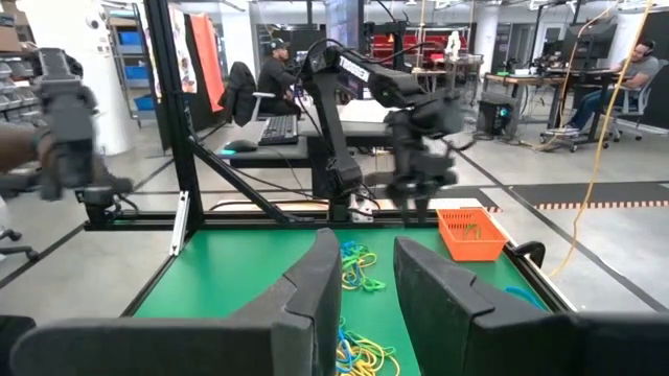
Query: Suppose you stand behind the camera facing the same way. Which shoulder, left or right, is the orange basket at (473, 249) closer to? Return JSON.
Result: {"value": "right"}
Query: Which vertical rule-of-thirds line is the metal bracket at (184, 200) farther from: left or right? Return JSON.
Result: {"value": "right"}
